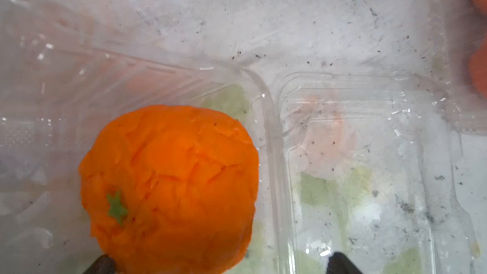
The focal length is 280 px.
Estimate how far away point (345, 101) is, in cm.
16.9
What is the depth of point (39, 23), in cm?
13.3
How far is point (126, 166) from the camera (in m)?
0.095
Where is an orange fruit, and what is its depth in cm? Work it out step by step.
Location: (170, 163)
Endpoints: (81, 196), (256, 196)
Size in pixels = 256 - 81 = 175 px
Real size ≈ 6.4 cm
Depth = focal length · real size / size in pixels = 280 · 6.4 / 175 = 10.2 cm
